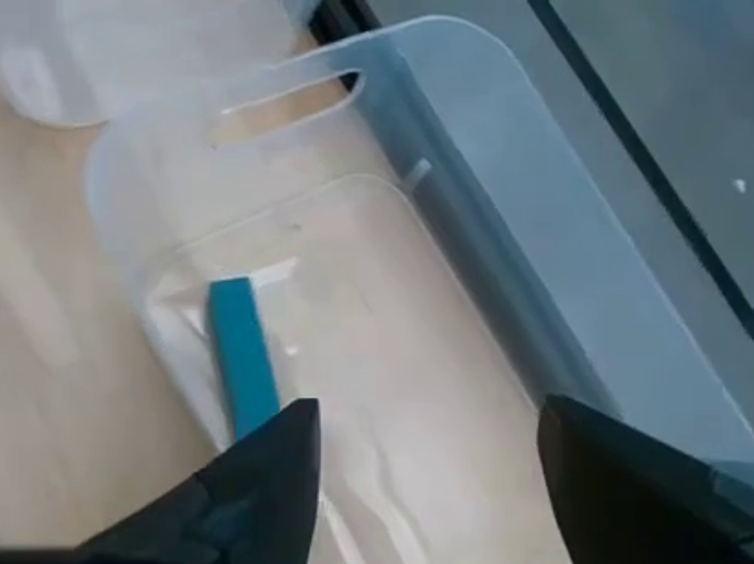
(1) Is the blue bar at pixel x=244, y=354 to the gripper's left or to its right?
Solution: left
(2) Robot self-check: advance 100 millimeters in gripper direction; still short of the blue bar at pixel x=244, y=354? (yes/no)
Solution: no
